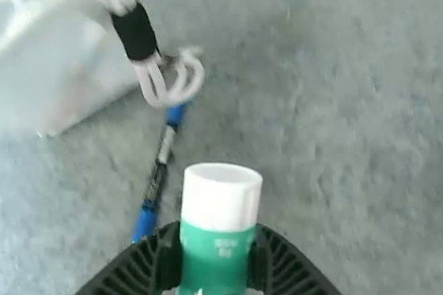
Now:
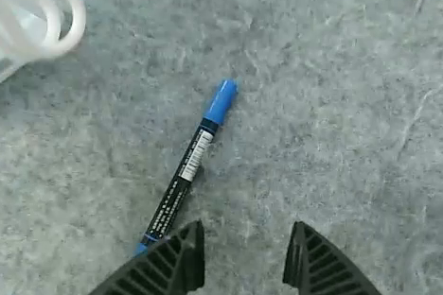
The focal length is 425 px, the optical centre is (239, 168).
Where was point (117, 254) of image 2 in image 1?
[130, 226]
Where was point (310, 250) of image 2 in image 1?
on the gripper
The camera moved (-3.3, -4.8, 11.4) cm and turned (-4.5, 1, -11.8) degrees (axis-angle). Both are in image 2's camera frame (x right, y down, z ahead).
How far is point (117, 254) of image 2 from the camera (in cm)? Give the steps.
Match in image 1: (130, 226)
Lens distortion: small
Without the rotation = (130, 226) rotated by (4.5, -1, 11.8) degrees = (117, 169)
Shift in y = 169 - 254 = -85 px
Pixels from centre = 169 - 168 = 1 px
Depth = (focal length * move down - pixels from centre * move ahead) / shift = (425 * (-4.8) - 1 * 11.4) / (-85) = (-2040 - 11.4) / (-85) = -2051.4 / (-85) = 24.1 cm
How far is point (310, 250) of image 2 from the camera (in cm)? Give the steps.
Match in image 1: it moves with the camera, so can't triangulate
Estimated depth: about 11.9 cm
